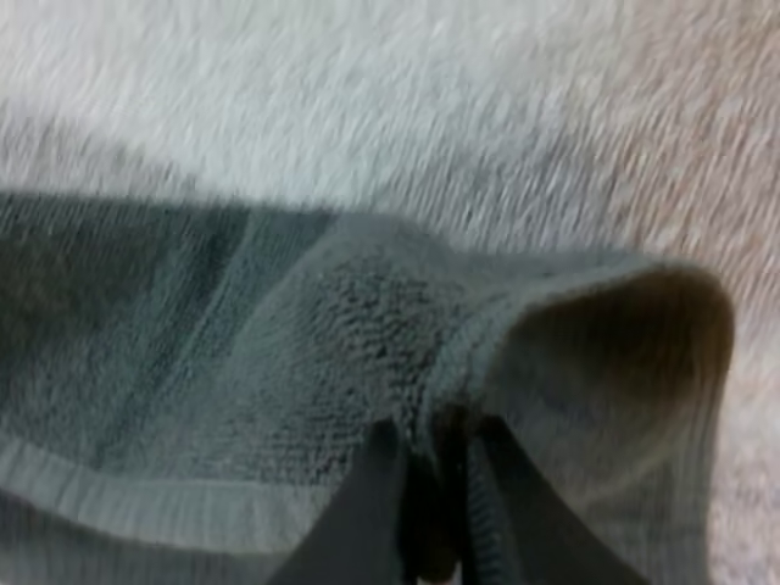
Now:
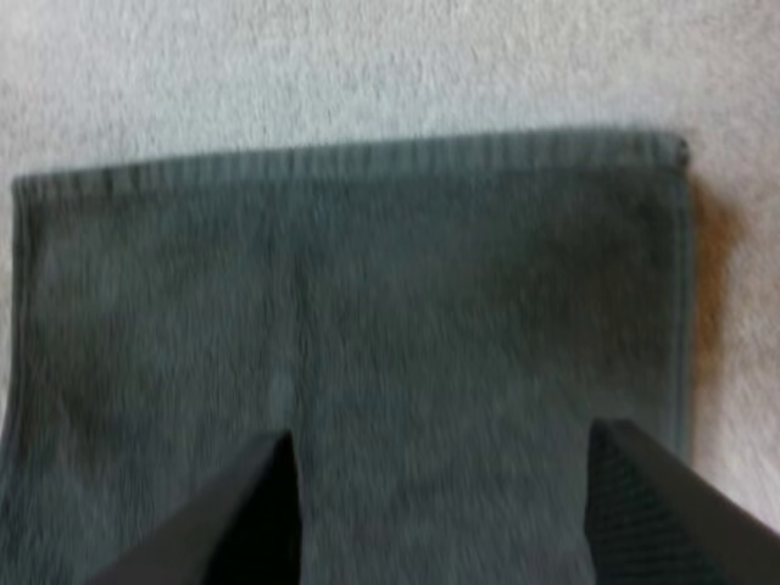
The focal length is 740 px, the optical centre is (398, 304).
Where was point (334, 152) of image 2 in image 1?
out of view
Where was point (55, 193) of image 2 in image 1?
out of view
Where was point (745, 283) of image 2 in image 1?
out of view
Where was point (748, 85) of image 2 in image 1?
out of view
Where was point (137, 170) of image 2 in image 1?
out of view
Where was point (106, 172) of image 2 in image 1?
out of view
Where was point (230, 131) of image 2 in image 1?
out of view
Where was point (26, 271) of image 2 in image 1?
out of view
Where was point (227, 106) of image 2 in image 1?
out of view
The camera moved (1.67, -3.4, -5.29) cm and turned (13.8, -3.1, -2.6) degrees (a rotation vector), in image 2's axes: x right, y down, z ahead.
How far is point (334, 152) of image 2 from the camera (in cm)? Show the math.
In image 1: out of view, so can't triangulate
Depth by eye ≈ 30.0 cm
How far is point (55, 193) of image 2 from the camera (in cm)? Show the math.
In image 1: out of view, so can't triangulate
Depth by eye ≈ 35.2 cm
